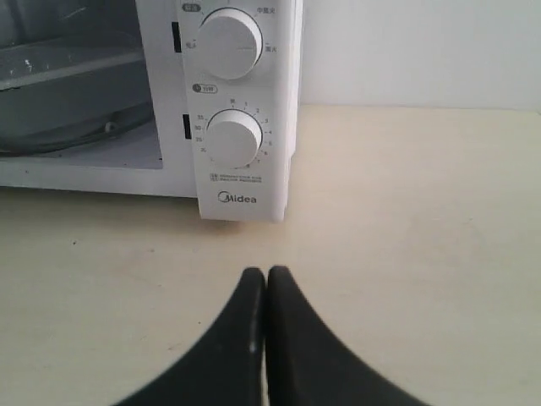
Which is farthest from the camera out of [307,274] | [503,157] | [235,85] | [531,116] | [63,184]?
[531,116]

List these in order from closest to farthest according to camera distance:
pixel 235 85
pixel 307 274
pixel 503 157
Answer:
1. pixel 235 85
2. pixel 307 274
3. pixel 503 157

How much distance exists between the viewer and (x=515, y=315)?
324mm

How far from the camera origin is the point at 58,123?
17.97 inches

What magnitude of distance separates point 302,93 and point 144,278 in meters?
0.411

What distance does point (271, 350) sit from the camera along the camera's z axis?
0.097 metres

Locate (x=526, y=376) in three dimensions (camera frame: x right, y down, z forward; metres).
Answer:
(0.173, 0.128, 0.281)

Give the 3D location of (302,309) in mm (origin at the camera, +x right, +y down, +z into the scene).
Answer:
(7, 27, 91)

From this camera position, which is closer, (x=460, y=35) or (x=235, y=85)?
(x=235, y=85)

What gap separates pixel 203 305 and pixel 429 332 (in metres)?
0.173

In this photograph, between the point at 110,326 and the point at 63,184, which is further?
the point at 63,184

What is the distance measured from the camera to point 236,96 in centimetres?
31.9

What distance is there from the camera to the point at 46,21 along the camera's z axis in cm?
55.2

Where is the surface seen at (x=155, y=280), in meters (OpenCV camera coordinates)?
(-0.097, 0.081, 0.355)

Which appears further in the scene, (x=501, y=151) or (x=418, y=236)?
(x=501, y=151)

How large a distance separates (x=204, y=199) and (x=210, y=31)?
6.09 inches

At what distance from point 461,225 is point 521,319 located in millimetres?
113

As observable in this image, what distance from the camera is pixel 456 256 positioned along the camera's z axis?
378mm

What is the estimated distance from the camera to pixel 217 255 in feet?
1.243

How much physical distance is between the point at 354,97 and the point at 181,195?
0.356 m

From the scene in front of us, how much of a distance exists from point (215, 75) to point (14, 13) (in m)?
0.412

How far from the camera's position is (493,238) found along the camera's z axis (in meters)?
0.397

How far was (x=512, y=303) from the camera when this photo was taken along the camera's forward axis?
33.4 centimetres
